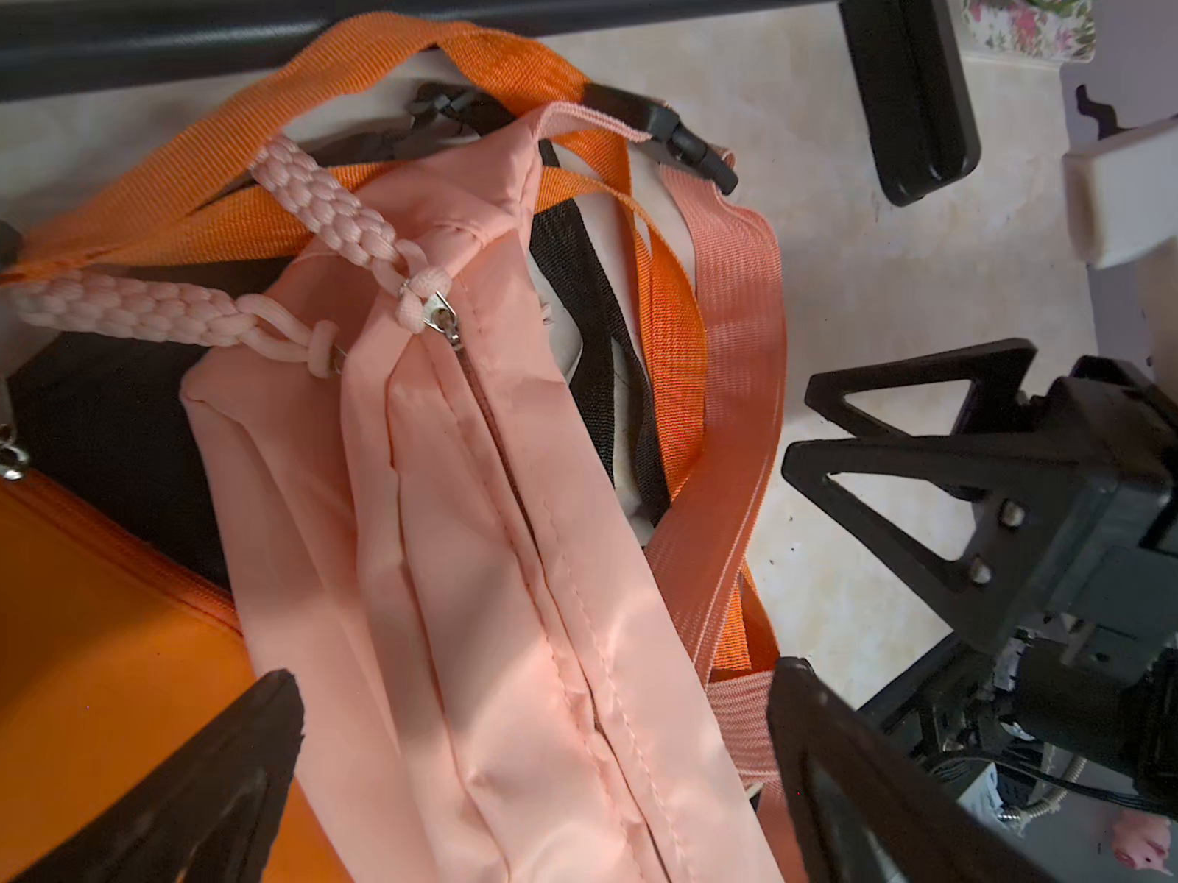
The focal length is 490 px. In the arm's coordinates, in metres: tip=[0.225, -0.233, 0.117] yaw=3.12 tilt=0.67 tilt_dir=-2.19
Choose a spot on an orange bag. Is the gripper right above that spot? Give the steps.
Orange bag: at (32, 657)
Spot straight below the gripper: (486, 655)
Gap right in the picture ≈ -0.103 m
Gap up in the picture ≈ -0.002 m
Picture right, in the arm's axes = (cos(yaw), sin(yaw)) = (cos(3.12), sin(3.12)) = (-1.000, 0.022)
Picture up, in the arm's axes = (-sin(yaw), cos(yaw)) = (-0.022, -1.000)
Move = gap right × picture right + gap up × picture up = -0.103 × (-1.000, 0.022) + (-0.002) × (-0.022, -1.000) = (0.103, 0.000) m
Target = tip + move = (0.225, -0.233) + (0.103, 0.000) = (0.328, -0.233) m
Distance to move = √(0.103² + 0.000²) = 0.103 m
Lined up (within 0.02 m)? 0.103 ≥ 0.02, so no
